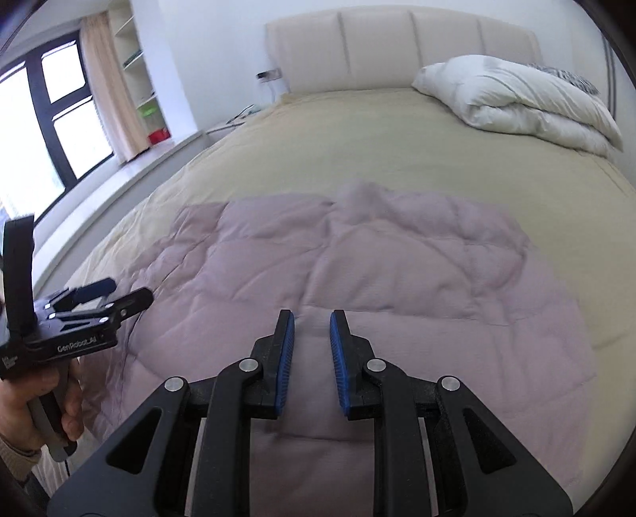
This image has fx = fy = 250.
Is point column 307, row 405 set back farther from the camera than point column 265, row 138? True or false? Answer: false
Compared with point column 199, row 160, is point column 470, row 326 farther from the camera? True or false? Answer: false
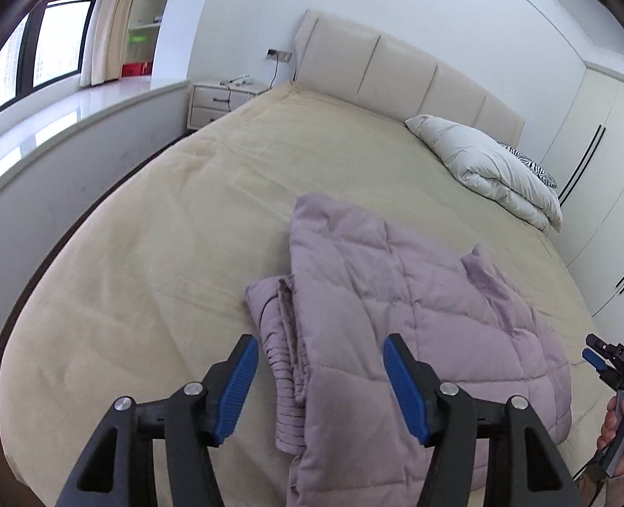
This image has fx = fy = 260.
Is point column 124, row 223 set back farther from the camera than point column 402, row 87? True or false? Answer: false
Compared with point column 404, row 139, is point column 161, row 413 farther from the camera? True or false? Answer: false
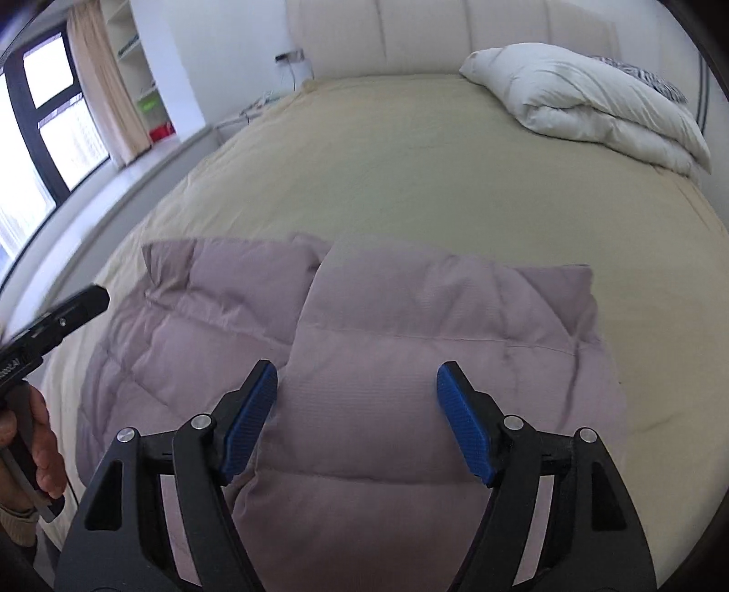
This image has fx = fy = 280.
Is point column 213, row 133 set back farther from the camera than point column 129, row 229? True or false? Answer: true
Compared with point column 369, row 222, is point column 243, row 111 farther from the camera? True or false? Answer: true
